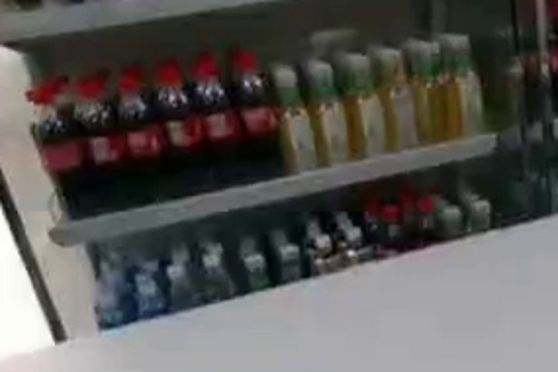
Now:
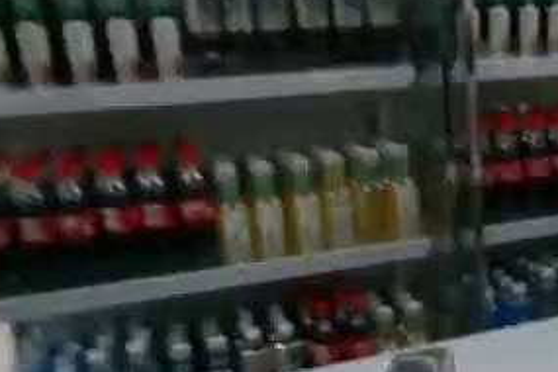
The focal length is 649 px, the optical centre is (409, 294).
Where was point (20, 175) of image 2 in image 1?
[84, 93]
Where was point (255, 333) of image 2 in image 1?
[325, 241]
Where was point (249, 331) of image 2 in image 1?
[319, 240]
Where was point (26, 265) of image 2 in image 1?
[99, 185]
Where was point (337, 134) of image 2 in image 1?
[394, 29]
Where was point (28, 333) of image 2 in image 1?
[105, 256]
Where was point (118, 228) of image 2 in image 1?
[183, 141]
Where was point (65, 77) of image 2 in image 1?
out of view
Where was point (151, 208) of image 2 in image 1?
[214, 119]
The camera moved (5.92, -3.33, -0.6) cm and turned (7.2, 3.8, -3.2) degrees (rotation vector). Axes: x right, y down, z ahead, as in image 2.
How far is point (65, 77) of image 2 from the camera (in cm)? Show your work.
Match in image 1: out of view, so can't triangulate
Depth ≈ 117.4 cm
